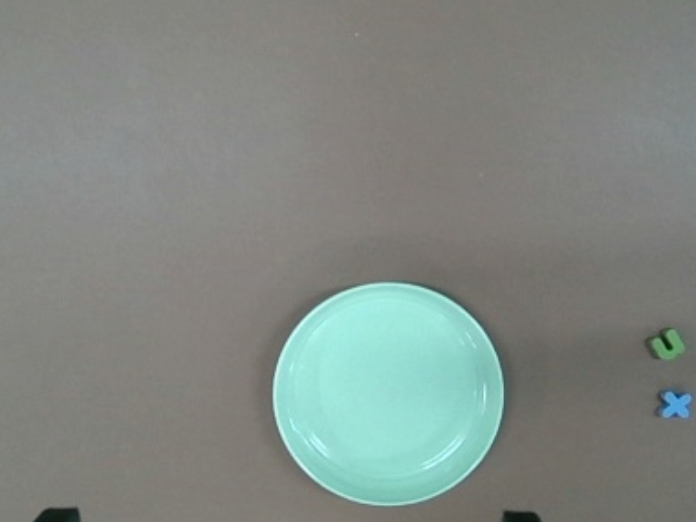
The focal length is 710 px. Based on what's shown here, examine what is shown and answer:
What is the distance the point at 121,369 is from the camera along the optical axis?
0.64 meters

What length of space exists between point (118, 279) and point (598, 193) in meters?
0.43

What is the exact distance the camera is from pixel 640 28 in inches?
24.15

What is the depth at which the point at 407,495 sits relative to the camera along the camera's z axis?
2.055 ft

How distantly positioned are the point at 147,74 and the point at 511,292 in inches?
14.61

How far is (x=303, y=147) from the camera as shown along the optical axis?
621mm

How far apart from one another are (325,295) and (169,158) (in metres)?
0.18

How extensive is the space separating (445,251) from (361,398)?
151 mm

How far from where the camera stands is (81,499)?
648mm

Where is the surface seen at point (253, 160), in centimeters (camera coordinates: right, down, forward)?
(-8.2, -8.7, 62.2)

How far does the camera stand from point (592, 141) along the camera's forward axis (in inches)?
24.47

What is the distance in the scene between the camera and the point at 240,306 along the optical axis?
63.3 centimetres

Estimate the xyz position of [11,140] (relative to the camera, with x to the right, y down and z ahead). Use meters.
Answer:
(-0.295, -0.106, 0.619)

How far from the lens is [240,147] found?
621mm

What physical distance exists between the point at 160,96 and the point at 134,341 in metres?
0.22

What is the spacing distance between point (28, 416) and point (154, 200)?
0.763 feet

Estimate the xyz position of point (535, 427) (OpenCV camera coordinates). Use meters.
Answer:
(0.170, 0.152, 0.643)

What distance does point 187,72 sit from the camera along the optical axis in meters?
0.61
